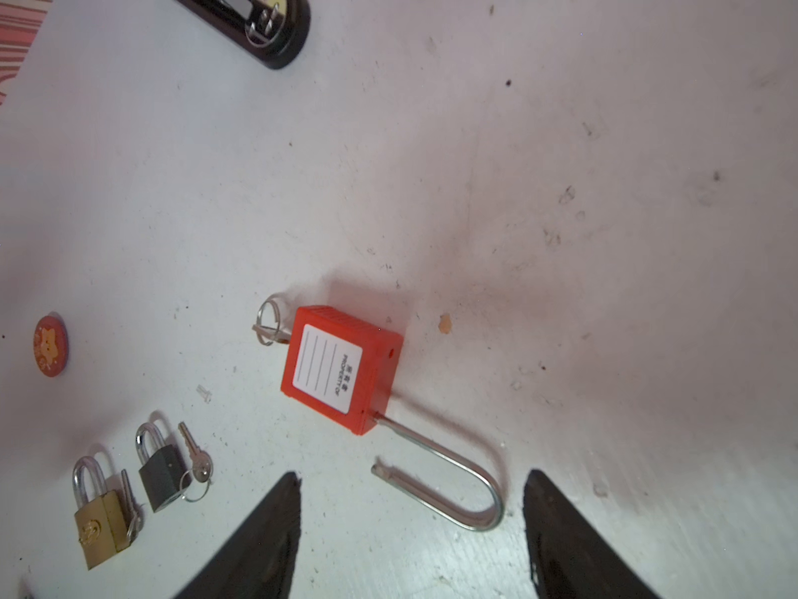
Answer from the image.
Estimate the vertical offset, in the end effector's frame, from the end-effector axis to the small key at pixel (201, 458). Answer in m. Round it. Down by 0.09 metres
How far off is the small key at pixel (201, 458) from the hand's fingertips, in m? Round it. 0.17 metres
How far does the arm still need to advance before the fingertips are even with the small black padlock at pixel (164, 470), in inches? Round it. 3 inches
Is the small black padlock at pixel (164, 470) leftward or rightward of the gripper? Left
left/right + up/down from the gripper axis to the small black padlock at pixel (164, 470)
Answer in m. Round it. Left by 0.15 metres / down by 0.10 metres
